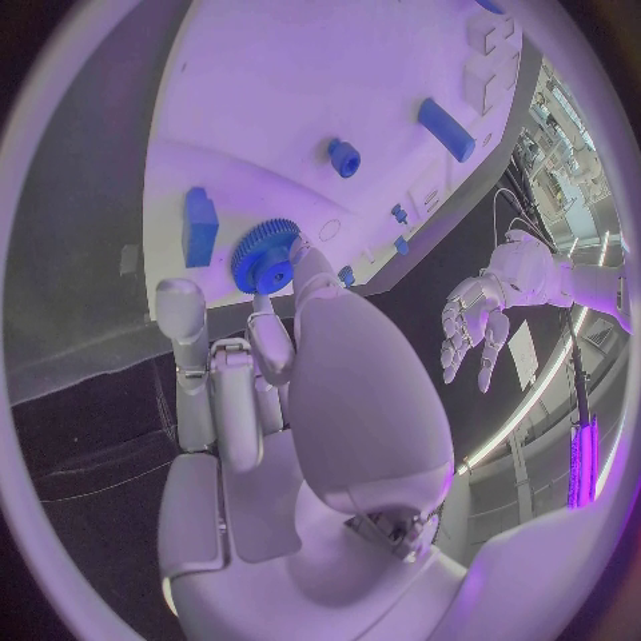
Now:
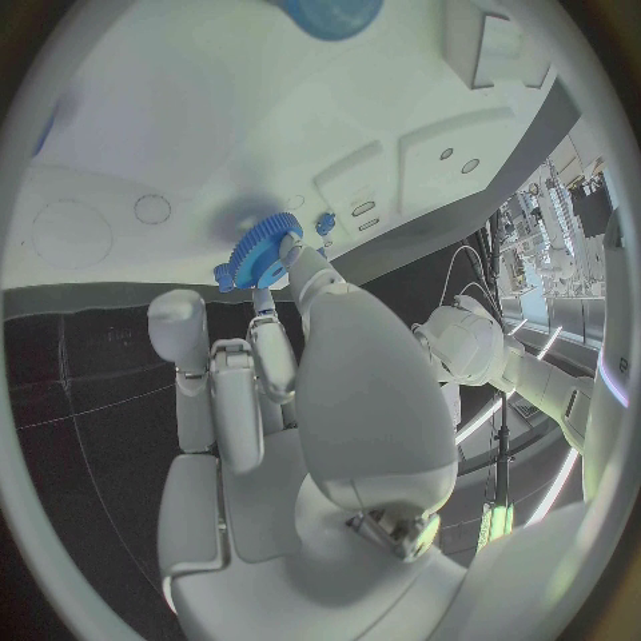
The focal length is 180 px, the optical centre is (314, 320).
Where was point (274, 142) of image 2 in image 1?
[397, 172]
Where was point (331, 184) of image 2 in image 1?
[419, 187]
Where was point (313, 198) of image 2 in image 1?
[405, 198]
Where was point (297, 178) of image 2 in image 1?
[401, 189]
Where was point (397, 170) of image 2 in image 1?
[448, 163]
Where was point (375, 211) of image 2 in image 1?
[438, 193]
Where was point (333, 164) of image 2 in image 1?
[418, 175]
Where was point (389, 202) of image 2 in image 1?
[444, 184]
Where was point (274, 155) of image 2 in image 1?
[395, 179]
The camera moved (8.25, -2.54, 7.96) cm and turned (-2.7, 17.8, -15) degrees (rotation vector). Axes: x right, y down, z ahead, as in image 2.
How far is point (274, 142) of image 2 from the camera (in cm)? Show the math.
Match in image 1: (397, 172)
Lens distortion: too large to triangulate
Depth ≈ 7.6 cm
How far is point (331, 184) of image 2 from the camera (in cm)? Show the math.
Match in image 1: (419, 187)
Lens distortion: too large to triangulate
Depth ≈ 11.6 cm
